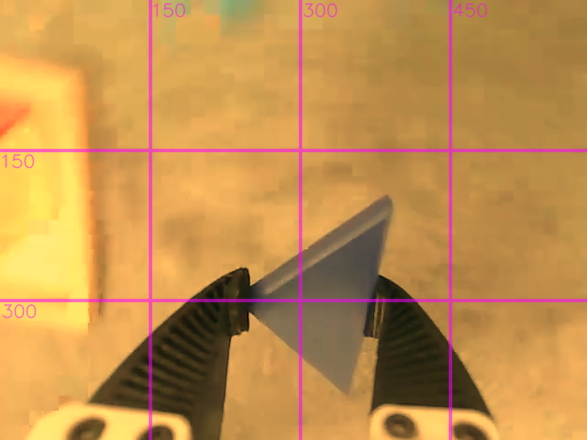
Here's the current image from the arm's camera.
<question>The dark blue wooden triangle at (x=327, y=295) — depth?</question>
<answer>4.6 inches</answer>
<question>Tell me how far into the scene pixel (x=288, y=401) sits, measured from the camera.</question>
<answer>8.7 inches</answer>
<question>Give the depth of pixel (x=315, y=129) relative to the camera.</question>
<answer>6.1 inches</answer>
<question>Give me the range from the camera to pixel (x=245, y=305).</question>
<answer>4.6 inches</answer>
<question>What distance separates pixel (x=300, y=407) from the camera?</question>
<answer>8.7 inches</answer>
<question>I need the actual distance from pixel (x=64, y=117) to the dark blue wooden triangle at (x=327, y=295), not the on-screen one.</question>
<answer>4.8 inches</answer>
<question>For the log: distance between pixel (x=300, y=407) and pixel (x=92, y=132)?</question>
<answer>6.6 inches</answer>
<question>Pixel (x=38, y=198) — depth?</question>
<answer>6.5 inches</answer>
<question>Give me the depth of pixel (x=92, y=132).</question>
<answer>6.3 inches</answer>
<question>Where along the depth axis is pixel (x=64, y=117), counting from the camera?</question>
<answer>6.2 inches</answer>
